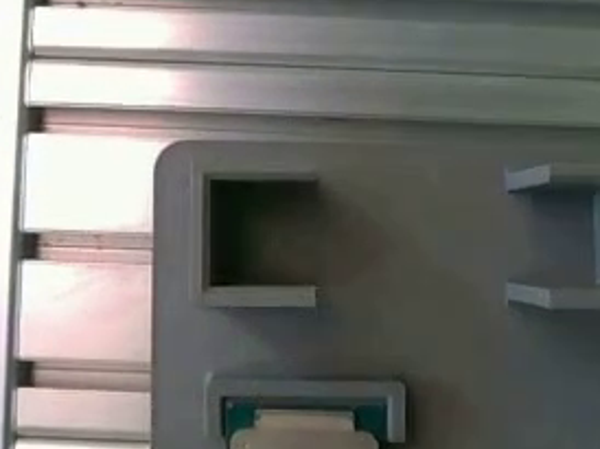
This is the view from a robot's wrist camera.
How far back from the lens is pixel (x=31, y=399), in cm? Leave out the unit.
27.0

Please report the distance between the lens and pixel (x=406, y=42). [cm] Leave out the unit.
27.6

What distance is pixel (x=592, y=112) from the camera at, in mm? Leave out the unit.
278

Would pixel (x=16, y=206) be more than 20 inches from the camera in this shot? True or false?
False.

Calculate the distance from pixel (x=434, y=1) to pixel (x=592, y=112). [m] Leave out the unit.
0.061

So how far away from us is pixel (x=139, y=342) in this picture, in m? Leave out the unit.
0.270

